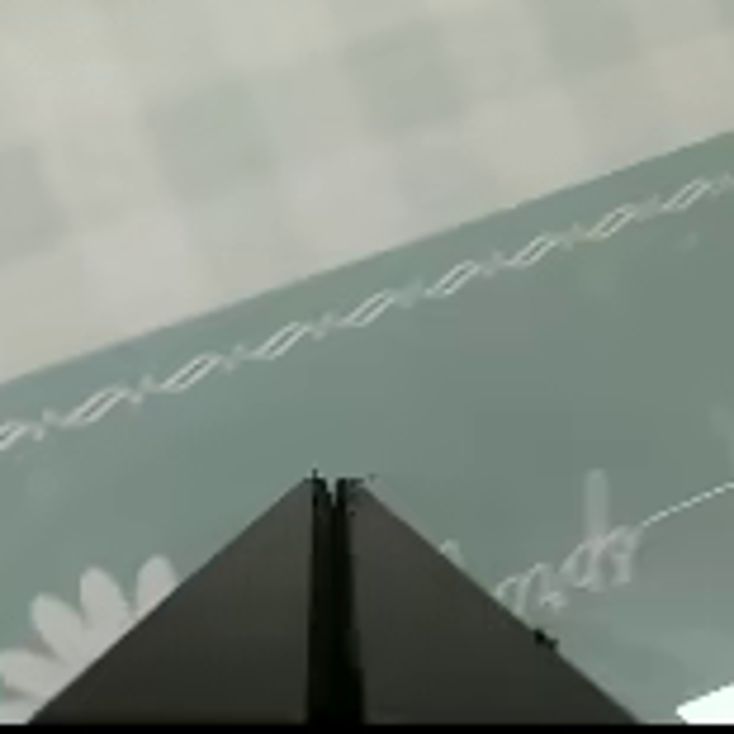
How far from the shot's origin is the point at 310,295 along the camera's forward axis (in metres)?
0.395

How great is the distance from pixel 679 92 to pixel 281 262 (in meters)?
0.172

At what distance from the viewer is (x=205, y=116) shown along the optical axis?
38.8cm

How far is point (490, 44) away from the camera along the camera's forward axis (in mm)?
418

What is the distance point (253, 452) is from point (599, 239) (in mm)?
152

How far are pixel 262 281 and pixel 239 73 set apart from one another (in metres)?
0.073

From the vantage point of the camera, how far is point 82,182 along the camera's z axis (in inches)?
14.78

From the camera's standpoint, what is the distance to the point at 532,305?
41.8 centimetres

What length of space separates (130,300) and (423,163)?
0.116 m

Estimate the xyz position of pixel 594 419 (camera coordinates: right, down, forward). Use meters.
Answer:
(0.084, 0.019, 0.423)

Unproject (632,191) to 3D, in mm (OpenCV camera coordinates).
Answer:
(100, -66, 431)

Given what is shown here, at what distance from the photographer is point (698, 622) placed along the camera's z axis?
1.427 feet

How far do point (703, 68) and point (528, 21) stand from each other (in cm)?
7.4

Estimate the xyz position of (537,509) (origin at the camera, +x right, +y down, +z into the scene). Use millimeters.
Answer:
(62, 52, 417)

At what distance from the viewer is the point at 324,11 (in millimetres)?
401

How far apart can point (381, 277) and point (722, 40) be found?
6.71 inches

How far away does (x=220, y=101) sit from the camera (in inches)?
15.33

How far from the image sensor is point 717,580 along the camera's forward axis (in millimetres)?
437
